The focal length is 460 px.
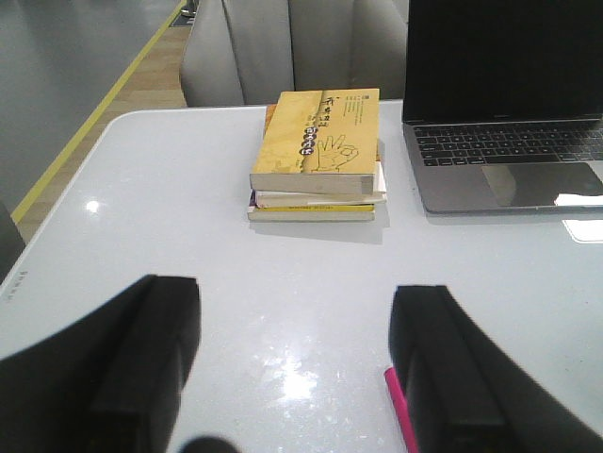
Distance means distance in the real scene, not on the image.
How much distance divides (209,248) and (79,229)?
17.1cm

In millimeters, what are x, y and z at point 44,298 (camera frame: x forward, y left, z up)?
(488, 269, -97)

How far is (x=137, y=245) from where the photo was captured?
54.3cm

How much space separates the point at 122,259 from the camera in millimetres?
528

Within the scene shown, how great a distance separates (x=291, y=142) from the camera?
577 mm

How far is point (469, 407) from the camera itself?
0.236 ft

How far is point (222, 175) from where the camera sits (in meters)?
0.643

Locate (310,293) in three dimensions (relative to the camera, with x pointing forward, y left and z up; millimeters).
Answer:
(476, -8, -90)

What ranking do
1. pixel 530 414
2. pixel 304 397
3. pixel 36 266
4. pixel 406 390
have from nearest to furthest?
pixel 530 414 < pixel 406 390 < pixel 304 397 < pixel 36 266

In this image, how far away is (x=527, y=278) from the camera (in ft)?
1.558

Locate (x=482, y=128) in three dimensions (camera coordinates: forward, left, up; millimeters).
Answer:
(681, -265, 112)

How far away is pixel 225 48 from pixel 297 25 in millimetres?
164

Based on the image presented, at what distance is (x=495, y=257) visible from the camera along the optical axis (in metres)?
0.500

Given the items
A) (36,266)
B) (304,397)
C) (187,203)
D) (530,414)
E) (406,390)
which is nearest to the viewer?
(530,414)

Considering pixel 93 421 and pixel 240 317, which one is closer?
pixel 93 421

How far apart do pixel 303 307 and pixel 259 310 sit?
4.4cm

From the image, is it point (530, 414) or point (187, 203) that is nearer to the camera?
point (530, 414)

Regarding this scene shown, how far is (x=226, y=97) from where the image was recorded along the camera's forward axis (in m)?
0.983

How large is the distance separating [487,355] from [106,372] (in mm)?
66

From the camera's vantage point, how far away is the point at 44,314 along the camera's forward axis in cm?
47.2

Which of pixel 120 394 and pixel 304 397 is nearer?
pixel 120 394

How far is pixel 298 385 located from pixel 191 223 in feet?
0.830

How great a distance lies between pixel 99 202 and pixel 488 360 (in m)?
0.606
